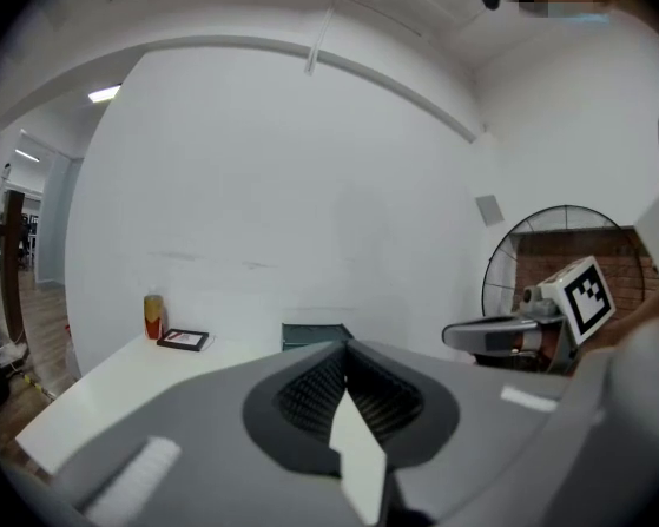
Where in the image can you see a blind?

I can't tell, because I don't see any blind.

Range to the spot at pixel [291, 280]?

The distance from the camera to the spot at pixel [291, 280] is 64 cm.

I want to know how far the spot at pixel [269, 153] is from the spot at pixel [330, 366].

Between the spot at pixel [269, 153] and the spot at pixel [330, 366], the distance is 72 cm.

